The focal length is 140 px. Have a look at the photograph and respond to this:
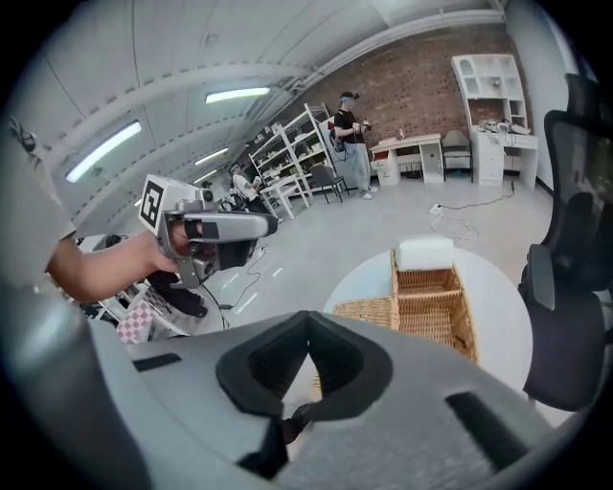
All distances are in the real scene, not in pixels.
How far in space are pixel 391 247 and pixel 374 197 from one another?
4.283ft

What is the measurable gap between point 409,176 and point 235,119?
448.3cm

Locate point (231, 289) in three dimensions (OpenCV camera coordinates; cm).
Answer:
(-109.0, 72.7, 180.9)

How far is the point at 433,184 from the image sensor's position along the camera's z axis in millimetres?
1855

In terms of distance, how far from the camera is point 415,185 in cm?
208.3

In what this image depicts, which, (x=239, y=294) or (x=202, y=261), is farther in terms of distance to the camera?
(x=239, y=294)

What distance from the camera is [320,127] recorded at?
2.469 m

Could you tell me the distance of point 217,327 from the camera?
1.373 meters

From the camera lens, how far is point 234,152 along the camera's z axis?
5.283 meters

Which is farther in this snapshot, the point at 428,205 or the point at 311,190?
the point at 311,190

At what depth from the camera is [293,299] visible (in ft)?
4.311

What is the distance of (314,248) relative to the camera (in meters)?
1.844

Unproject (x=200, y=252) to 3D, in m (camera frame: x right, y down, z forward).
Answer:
(-0.156, 0.021, 0.178)

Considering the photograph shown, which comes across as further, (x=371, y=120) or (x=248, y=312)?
(x=371, y=120)

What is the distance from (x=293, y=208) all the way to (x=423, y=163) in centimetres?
296.5

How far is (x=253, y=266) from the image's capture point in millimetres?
2078

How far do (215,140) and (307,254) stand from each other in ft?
15.814
